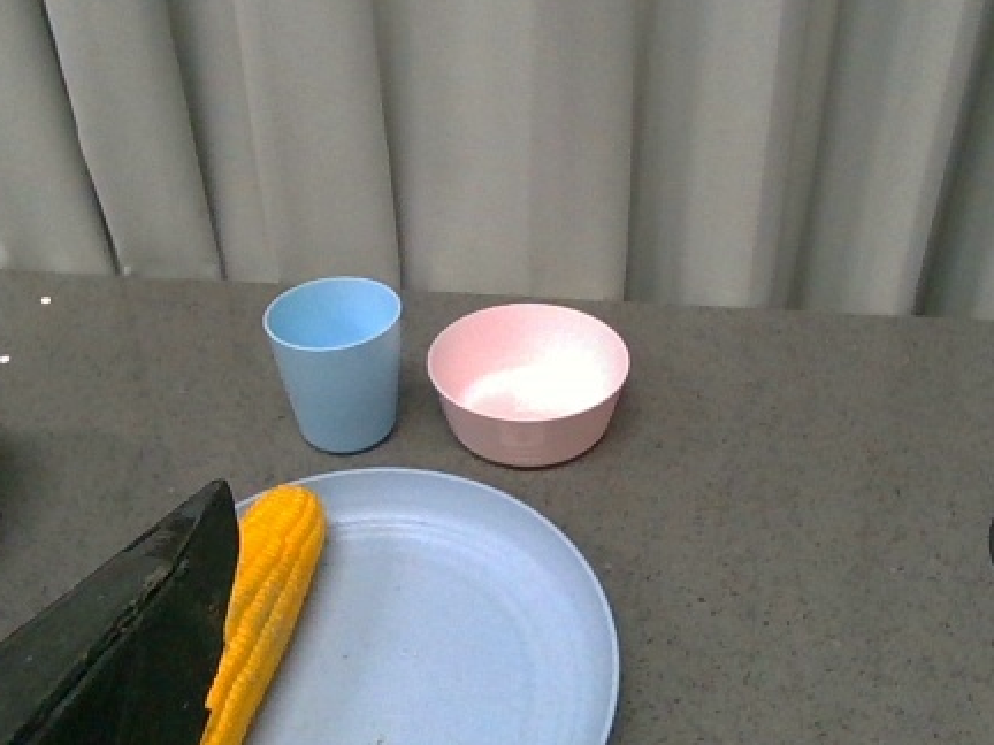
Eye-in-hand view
[request] Does reaching the plate at pixel (440, 702) mean moving the hand left or right?
[reply] left
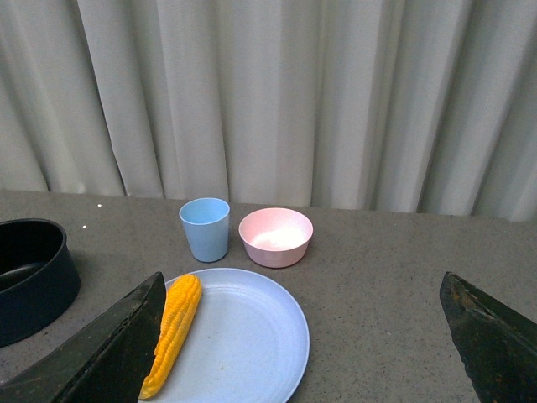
[request] Does reaching the corn mean moving the hand left or right?
[reply] left
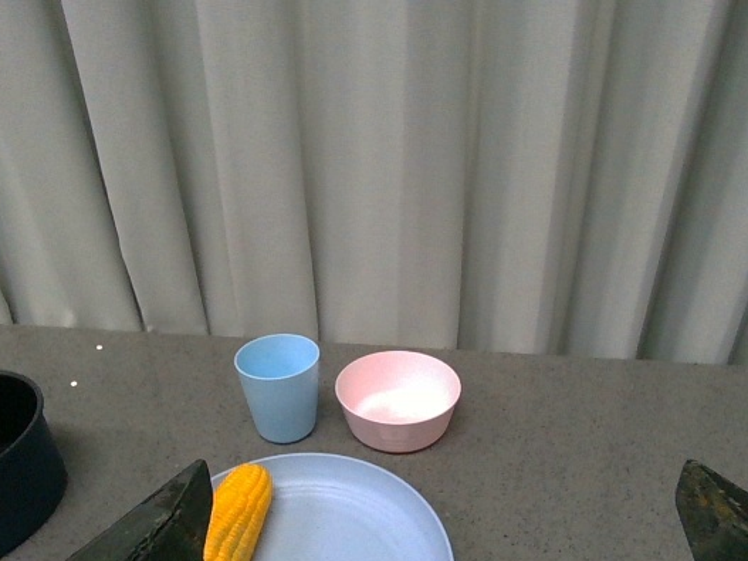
[request] Does reaching the corn mean moving the hand left or right?
[reply] left
